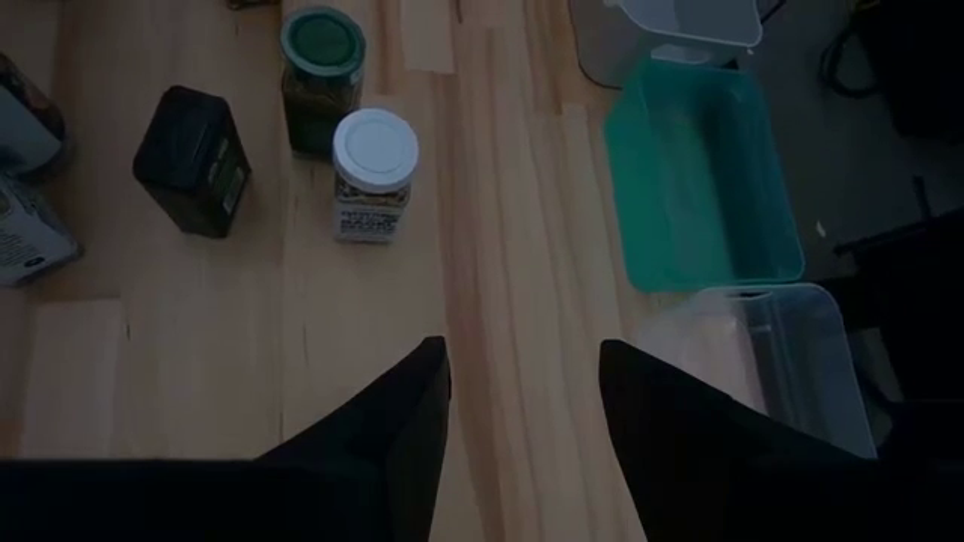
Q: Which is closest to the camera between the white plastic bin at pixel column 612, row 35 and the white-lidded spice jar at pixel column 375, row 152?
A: the white-lidded spice jar
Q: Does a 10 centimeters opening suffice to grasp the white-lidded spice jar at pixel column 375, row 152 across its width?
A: yes
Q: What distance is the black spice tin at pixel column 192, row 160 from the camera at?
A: 25.2 centimeters
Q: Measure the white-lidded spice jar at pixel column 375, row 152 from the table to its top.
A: 10.7 centimeters
